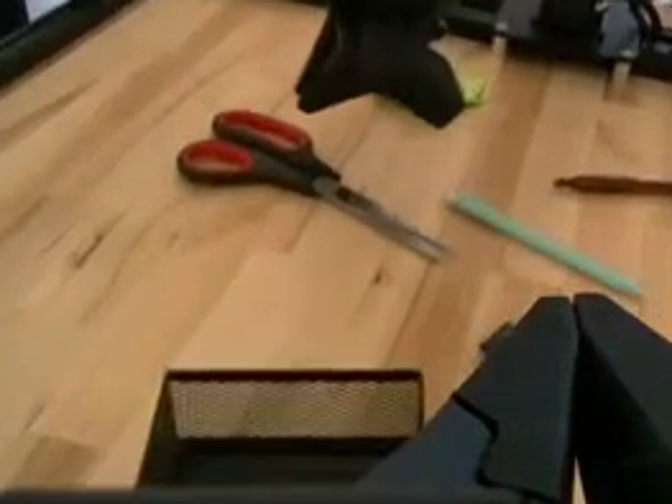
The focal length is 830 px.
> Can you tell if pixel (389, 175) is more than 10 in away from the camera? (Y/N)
Y
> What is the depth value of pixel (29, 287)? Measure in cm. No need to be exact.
46 cm
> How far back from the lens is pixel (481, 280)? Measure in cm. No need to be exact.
47 cm
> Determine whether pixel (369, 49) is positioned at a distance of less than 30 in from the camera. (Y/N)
Y
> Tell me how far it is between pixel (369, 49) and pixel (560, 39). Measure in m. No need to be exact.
0.30 m
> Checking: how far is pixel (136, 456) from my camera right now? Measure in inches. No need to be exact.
15 in
